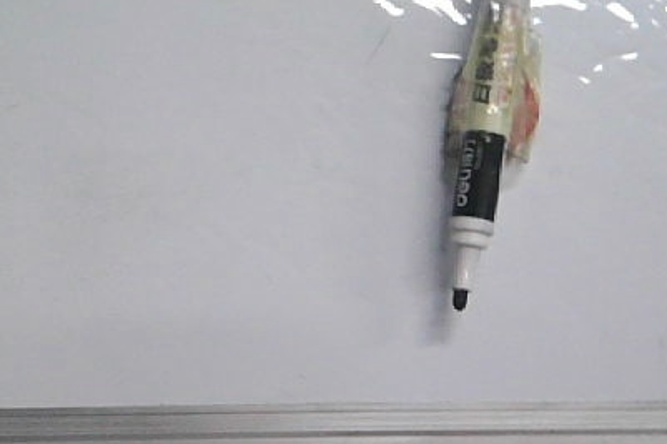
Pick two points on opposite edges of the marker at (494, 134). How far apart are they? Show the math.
Physical size: about 2.7 cm
Opposite edges: (449, 128), (528, 139)
Size in pixels = sqrt((528 - 449)^2 + (139 - 128)^2) = 80 px
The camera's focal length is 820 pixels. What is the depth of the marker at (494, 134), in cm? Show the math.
Depth = focal length * physical size / size in pixels = 820 * 2.7 / 80 = 27.7 cm
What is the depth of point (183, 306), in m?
0.279
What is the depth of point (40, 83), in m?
0.284
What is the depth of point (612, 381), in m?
0.283
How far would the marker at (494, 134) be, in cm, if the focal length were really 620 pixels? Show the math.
Depth = focal length * physical size / size in pixels = 620 * 2.7 / 80 = 20.9 cm
